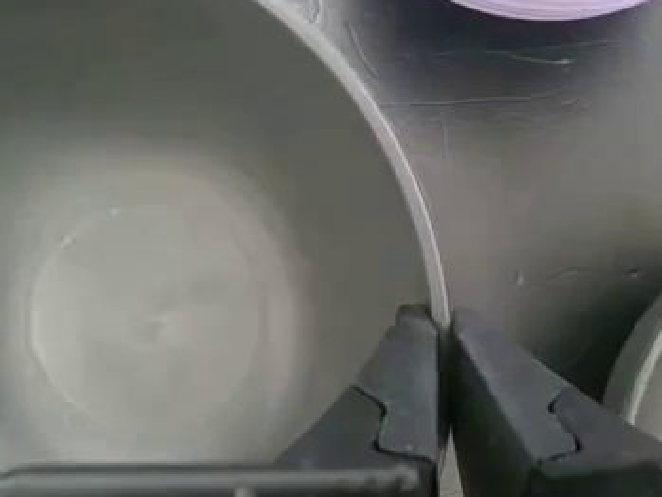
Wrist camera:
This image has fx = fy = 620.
Tell which is farther away: the spot at pixel column 623, row 334 or the spot at pixel column 452, row 389.
the spot at pixel column 623, row 334
Can you tell how far the spot at pixel column 583, row 57 is from the camera?
approximately 0.209 m
So how far away from us is the spot at pixel column 520, row 33 in this picture?
approximately 0.211 m
Give me the range from the camera to the spot at pixel column 459, row 437.
approximately 0.088 m
